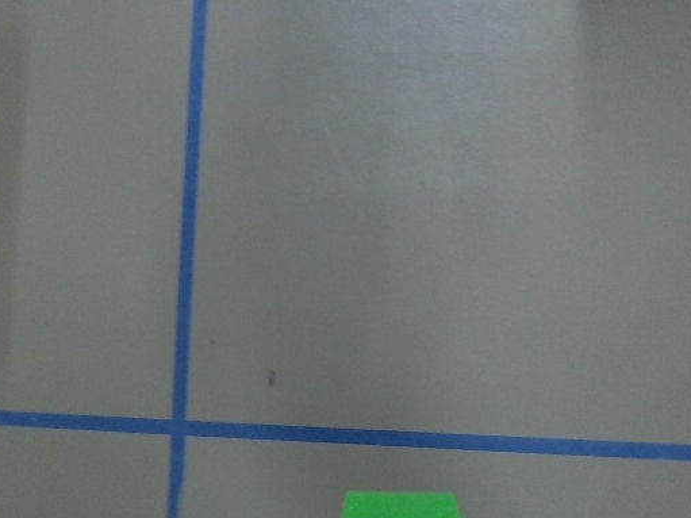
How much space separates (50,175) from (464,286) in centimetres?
29.1

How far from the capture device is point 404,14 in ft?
1.38

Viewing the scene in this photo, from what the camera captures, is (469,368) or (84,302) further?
(84,302)

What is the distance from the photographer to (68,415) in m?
0.42

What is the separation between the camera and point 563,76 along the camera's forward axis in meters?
0.41

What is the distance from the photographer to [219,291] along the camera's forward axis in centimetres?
41.5

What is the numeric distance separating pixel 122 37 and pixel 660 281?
39.3 centimetres

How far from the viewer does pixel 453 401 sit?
39.5cm

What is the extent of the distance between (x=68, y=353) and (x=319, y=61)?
0.26 m

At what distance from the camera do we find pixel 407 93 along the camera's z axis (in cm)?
41.4

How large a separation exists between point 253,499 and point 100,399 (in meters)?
0.12

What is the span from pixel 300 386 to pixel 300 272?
2.91 inches

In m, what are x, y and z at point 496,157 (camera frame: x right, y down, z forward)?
(0.098, -0.066, 0.405)

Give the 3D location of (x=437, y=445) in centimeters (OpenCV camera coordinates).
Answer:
(5.8, 11.8, 39.4)

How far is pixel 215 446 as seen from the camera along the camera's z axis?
0.41m

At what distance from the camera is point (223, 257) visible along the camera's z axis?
0.42 meters

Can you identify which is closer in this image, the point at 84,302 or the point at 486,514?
the point at 486,514

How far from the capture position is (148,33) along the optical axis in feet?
1.43

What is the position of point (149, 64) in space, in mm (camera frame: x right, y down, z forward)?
(-135, -134, 433)

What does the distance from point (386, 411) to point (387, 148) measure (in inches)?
6.75
